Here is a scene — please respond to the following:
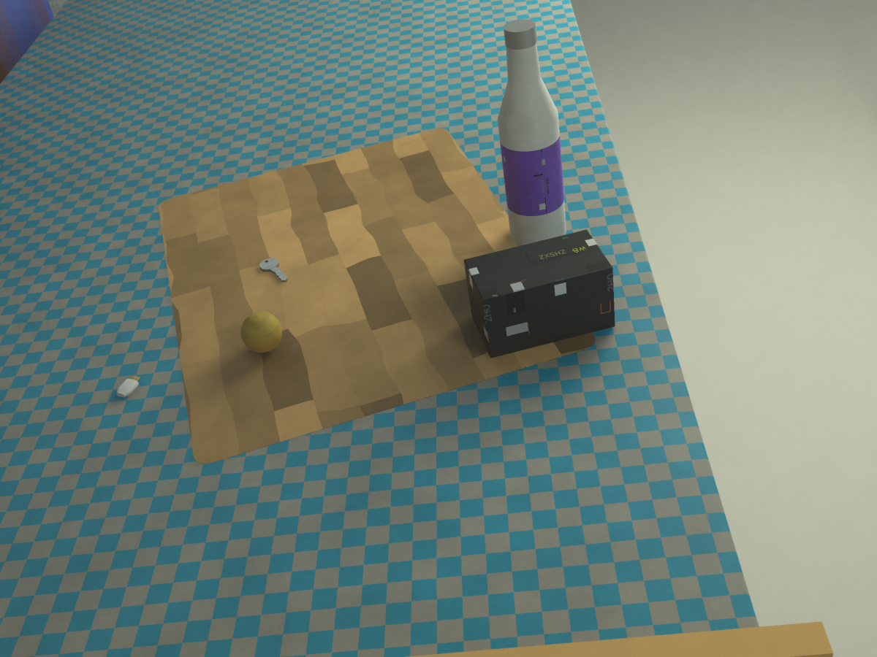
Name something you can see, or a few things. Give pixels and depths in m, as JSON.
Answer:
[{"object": "ball", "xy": [261, 331], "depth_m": 0.950}, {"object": "box", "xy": [540, 293], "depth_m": 0.891}]

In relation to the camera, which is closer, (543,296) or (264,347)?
(543,296)

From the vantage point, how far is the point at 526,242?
1.053 meters

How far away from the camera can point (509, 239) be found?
107.3 centimetres

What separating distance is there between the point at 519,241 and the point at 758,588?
2.464 feet

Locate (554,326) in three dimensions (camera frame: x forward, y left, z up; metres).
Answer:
(0.917, -0.106, 0.002)

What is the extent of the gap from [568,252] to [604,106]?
6.431 ft

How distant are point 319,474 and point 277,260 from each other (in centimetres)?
33.5

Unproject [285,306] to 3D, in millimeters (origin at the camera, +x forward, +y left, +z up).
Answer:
(1034, 158, 23)

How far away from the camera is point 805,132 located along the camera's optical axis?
2.509m

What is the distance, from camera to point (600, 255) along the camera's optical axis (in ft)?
2.977

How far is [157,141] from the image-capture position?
138.9 centimetres

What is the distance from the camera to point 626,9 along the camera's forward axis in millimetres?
3286

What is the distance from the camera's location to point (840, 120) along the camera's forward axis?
2534mm

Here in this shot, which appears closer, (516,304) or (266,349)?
(516,304)

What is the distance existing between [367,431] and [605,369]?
217mm

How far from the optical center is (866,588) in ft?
4.797

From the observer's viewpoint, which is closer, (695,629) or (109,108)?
(695,629)
